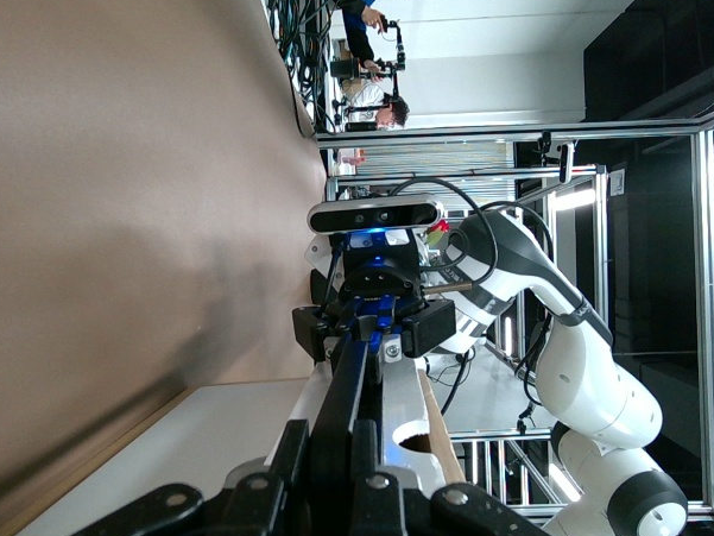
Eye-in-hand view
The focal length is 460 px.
Q1. How far back from the lens is the spot at pixel (678, 517) (centimeters)? Roughly is fine.
A1. 60 centimetres.

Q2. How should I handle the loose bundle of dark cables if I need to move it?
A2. Lift the bundle gently and free any tangles first, rather than pulling hard on a single cable.

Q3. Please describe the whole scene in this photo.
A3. The photo appears turned on its side, with a plain brownish surface filling much of the left and a white robot arm with dark joints on the right. In the middle is a dark and silver mechanism with blue lights and a camera-like bar, and black gripper parts reach in from the bottom edge. Behind them are metal frames, loose cables and people near the top.

